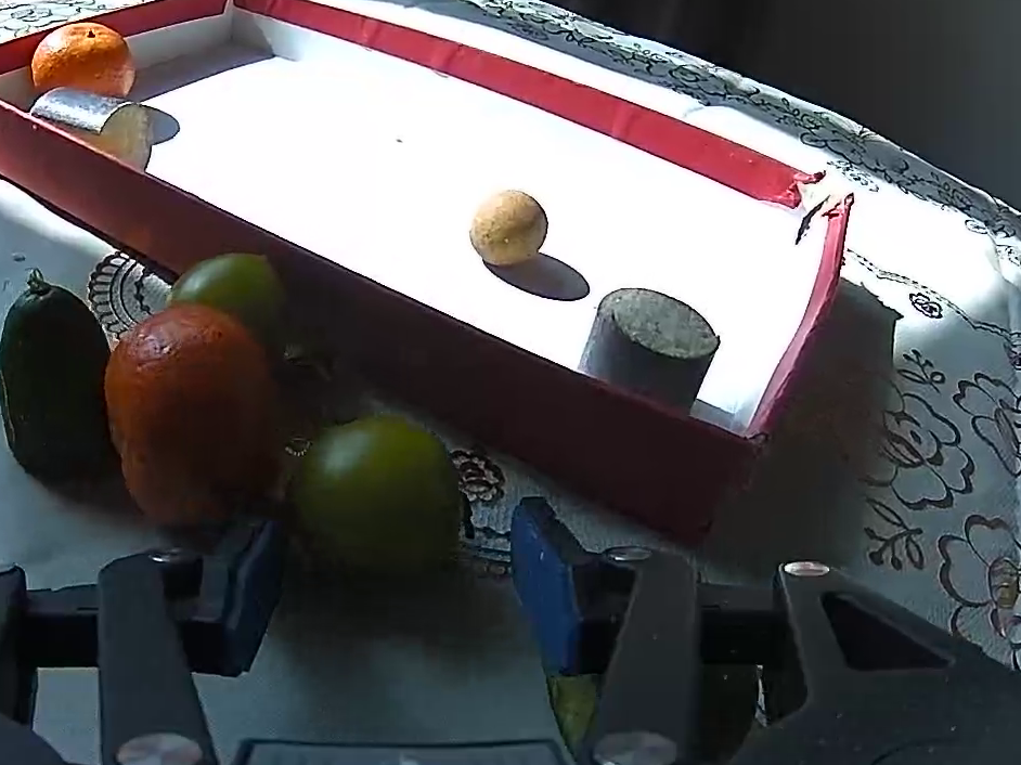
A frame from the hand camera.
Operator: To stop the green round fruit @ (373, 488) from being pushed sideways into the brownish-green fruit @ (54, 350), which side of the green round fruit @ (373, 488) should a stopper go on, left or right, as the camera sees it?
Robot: Left
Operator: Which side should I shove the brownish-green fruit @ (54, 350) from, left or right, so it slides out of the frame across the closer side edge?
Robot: Right
